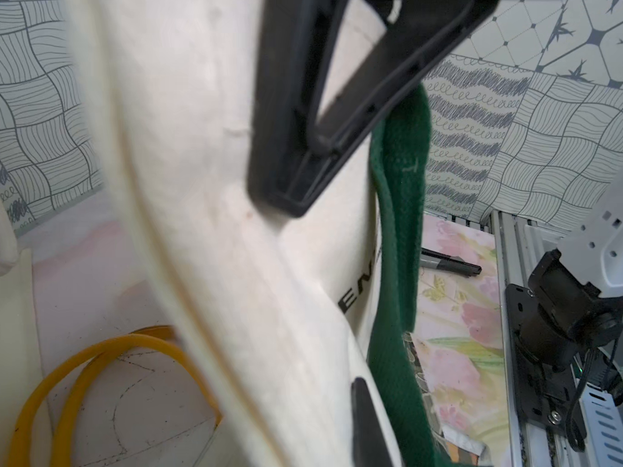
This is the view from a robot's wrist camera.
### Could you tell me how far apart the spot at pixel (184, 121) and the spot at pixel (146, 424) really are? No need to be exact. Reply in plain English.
They're about 0.37 m apart.

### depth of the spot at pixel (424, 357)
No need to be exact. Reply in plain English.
0.38 m.

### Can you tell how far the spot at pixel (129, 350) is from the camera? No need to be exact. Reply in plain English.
Estimated at 0.38 m.

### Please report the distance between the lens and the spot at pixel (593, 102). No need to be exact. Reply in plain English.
It's about 0.45 m away.

